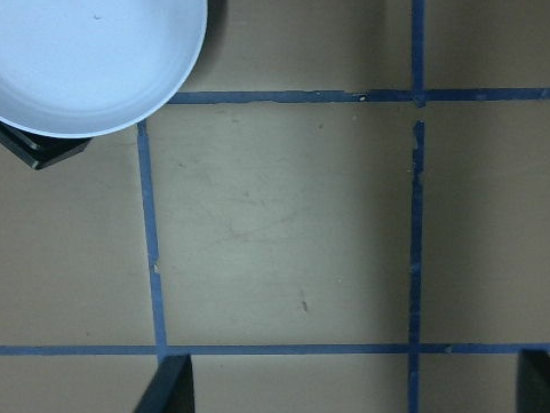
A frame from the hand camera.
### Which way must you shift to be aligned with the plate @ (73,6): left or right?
left

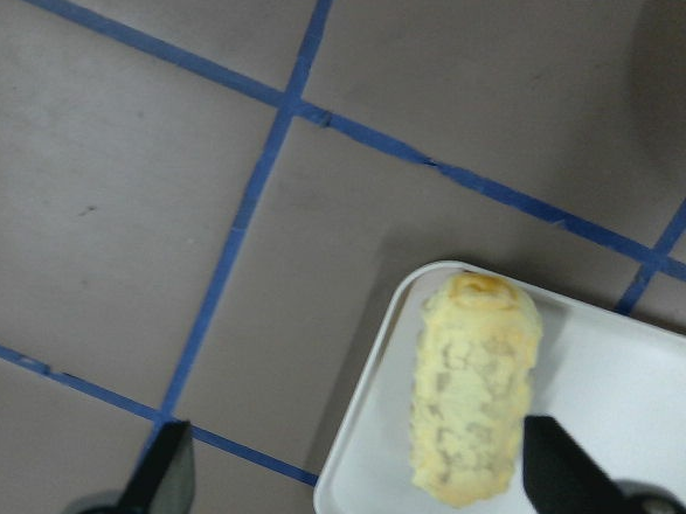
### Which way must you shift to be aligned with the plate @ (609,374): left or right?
right

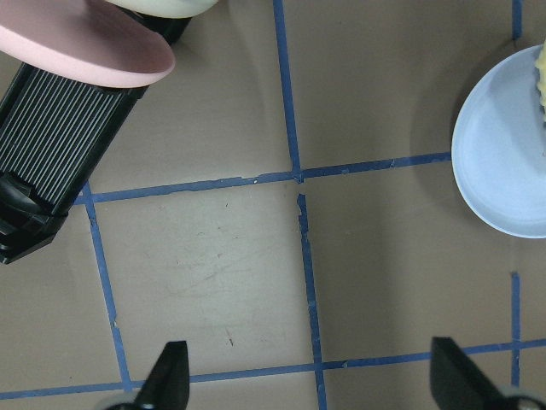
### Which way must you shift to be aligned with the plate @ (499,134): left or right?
right

